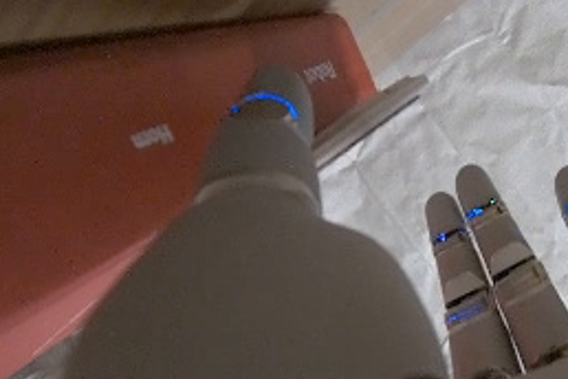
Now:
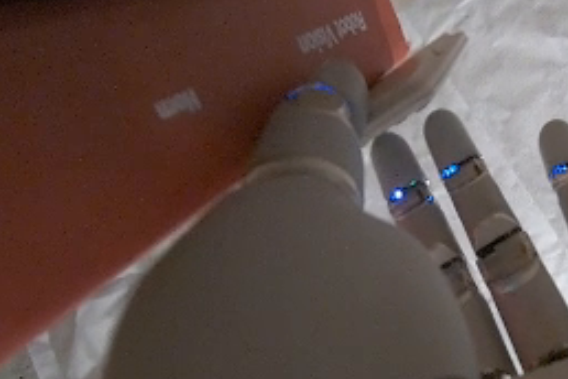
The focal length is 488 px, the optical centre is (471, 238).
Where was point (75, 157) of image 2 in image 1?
[60, 175]
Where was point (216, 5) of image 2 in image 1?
[191, 55]
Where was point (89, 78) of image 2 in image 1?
[75, 112]
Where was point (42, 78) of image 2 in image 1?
[36, 111]
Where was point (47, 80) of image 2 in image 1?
[39, 113]
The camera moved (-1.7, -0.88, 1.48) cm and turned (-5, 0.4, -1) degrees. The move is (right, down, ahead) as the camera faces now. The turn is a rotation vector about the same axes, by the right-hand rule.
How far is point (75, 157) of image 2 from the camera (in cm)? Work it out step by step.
Match in image 1: (60, 175)
Lens distortion: small, but non-square pixels can throw off triangulation
Estimated depth ≈ 7.6 cm
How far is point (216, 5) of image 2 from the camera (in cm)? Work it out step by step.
Match in image 1: (191, 55)
Lens distortion: small, but non-square pixels can throw off triangulation
Estimated depth ≈ 11.0 cm
